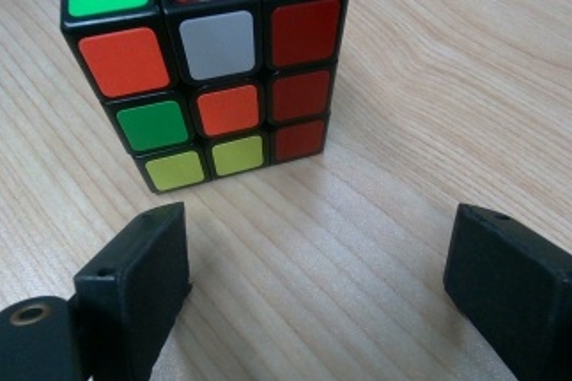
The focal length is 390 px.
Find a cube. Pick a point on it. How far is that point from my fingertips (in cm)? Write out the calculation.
Where the fingertips would meet: pixel (309, 241), depth: about 11.2 cm
Cube: pixel (206, 87), depth: about 7.8 cm
Ahead = object depth - fingertip depth = 7.8 - 11.2 = -3.4 cm
Right of the fingertips: about -2.4 cm
Down from the fingertips: about -3.4 cm
Distance = sqrt(ahead^2 + right^2 + down^2) = sqrt((-3.4)^2 + (-2.4)^2 + (-3.4)^2) = 5.4 cm
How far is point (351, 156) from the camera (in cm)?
12.3
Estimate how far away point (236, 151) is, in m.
0.11
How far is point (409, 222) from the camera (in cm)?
11.2
